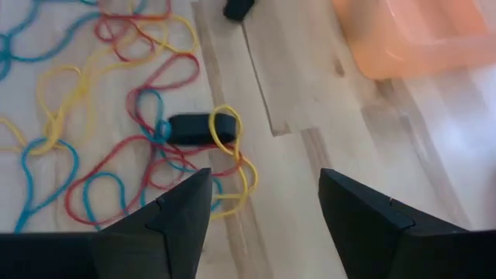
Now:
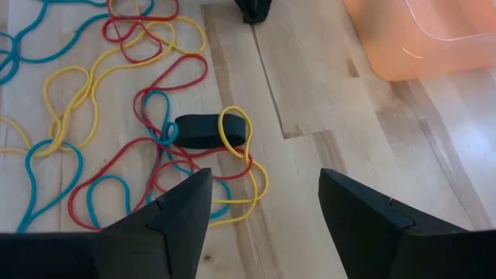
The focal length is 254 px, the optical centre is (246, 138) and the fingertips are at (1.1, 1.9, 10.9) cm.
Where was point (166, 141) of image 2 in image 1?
[159, 139]
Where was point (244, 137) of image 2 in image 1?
[234, 135]
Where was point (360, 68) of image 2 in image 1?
[347, 67]
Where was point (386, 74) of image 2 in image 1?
[371, 74]
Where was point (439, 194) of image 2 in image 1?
[419, 188]
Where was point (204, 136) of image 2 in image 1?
[196, 134]
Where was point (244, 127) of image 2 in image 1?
[234, 125]
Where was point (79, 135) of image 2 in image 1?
[74, 133]
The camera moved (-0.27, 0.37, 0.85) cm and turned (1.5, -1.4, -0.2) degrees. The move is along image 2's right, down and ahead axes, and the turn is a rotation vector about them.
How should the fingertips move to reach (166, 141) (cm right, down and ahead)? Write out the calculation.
In image 1: (159, 139)
Lens distortion: small
With the camera's turn undone = (159, 139) rotated by (-1.5, 1.4, 0.2) degrees = (166, 145)
Disparity in y = 145 - 141 = 4 px, too small to triangulate
Depth ≈ 19.2 cm
Right of the camera = (x - centre x) × depth / focal length = (166 - 246) × 19.2 / 254 = -6.0 cm
Down from the camera = (y - centre y) × depth / focal length = (141 - 138) × 19.2 / 254 = 0.2 cm
Offset = (right, down, depth) - fingertips = (-6.0, 0.2, 19.2) - (1.1, 1.9, 10.9) = (-7.1, -1.7, 8.3) cm
Between the fingers? no
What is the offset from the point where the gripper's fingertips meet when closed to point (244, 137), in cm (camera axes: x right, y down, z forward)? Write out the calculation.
In image 1: (234, 135)
Lens distortion: small
With the camera's turn undone = (234, 135) rotated by (-1.5, 1.4, 0.2) degrees = (240, 142)
Disparity in y = 142 - 137 = 5 px, too small to triangulate
Depth ≈ 19.5 cm
Right of the camera = (x - centre x) × depth / focal length = (244 - 246) × 19.5 / 254 = -0.2 cm
Down from the camera = (y - centre y) × depth / focal length = (137 - 138) × 19.5 / 254 = -0.1 cm
Offset = (right, down, depth) - fingertips = (-0.2, -0.1, 19.5) - (1.1, 1.9, 10.9) = (-1.3, -2.0, 8.6) cm
Between the fingers? no
